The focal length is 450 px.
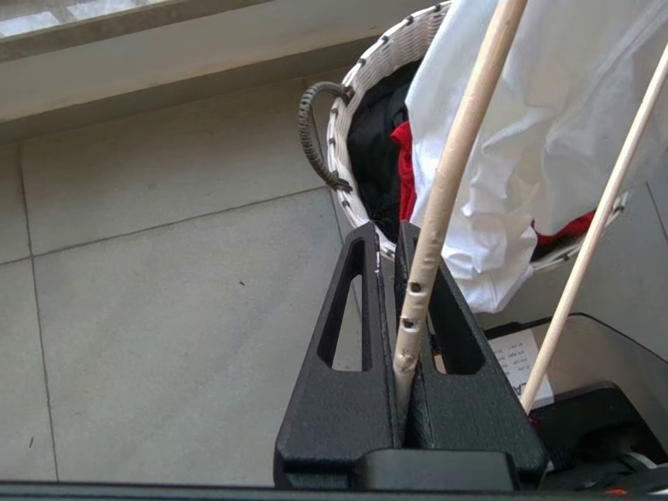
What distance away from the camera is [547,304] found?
860mm

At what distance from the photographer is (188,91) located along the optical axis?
0.936 metres

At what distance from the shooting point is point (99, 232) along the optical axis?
0.941 m

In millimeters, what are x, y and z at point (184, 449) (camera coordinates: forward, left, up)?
(887, 293, -390)

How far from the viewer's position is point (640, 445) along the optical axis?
0.592m

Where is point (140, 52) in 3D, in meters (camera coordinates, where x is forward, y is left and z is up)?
(0.797, 0.335, 0.343)

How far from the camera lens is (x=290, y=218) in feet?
3.039

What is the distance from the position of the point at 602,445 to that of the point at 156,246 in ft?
2.770

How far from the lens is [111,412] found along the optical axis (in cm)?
90.1

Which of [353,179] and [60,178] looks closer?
[353,179]

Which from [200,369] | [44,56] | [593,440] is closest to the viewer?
[593,440]

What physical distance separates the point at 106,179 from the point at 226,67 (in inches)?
13.43

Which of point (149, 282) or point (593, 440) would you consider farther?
point (149, 282)

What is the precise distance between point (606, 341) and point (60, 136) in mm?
1074

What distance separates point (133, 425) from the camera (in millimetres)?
896

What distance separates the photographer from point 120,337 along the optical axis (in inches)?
36.03

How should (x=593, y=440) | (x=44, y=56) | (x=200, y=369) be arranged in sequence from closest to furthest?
1. (x=593, y=440)
2. (x=44, y=56)
3. (x=200, y=369)

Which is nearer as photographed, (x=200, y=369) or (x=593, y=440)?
(x=593, y=440)

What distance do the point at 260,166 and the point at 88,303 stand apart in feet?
1.459

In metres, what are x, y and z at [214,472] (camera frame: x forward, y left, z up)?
(0.874, 0.230, -0.430)

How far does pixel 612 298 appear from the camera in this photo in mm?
860

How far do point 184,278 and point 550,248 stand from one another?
68.1cm

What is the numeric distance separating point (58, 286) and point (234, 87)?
54.4cm
